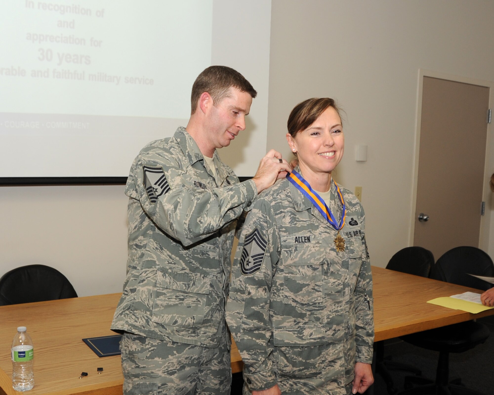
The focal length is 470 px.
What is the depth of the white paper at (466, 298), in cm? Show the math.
Edge pixels: (450, 296), (481, 303)
Real size ≈ 19.3 cm
Size in pixels = sqrt((481 - 450)^2 + (303 - 296)^2) = 32 px
Depth = focal length * real size / size in pixels = 470 * 19.3 / 32 = 283.5 cm
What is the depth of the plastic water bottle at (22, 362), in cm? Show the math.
Edge pixels: (21, 326), (23, 390)
Real size ≈ 21.9 cm
Size in pixels = sqrt((23 - 21)^2 + (390 - 326)^2) = 64 px
Depth = focal length * real size / size in pixels = 470 * 21.9 / 64 = 160.8 cm
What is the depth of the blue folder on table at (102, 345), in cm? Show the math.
Edge pixels: (82, 340), (122, 335)
Real size ≈ 16.7 cm
Size in pixels = sqrt((122 - 82)^2 + (340 - 335)^2) = 40 px
Depth = focal length * real size / size in pixels = 470 * 16.7 / 40 = 196.2 cm
